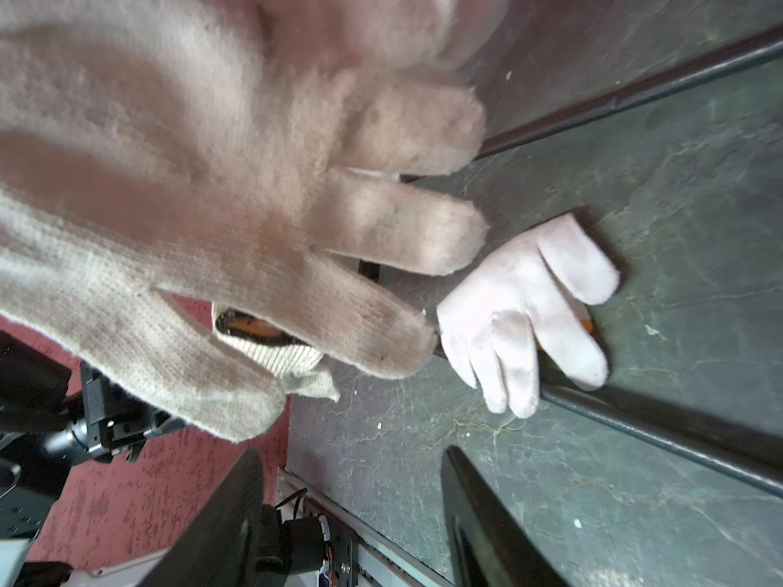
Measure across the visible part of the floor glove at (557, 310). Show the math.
Real span ≈ 13.2 cm
Opposite edges: (468, 385), (613, 264)
Span in pixels = √((613 - 468)² + (385 - 264)²) = 189 px
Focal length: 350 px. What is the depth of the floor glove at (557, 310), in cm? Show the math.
Depth = focal length · real span / span in pixels = 350 · 13.2 / 189 = 24.4 cm
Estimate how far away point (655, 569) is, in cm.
18.9
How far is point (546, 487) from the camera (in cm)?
24.7
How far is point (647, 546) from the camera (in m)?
0.19
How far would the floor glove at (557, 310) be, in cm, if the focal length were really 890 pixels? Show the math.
Depth = focal length · real span / span in pixels = 890 · 13.2 / 189 = 62.2 cm
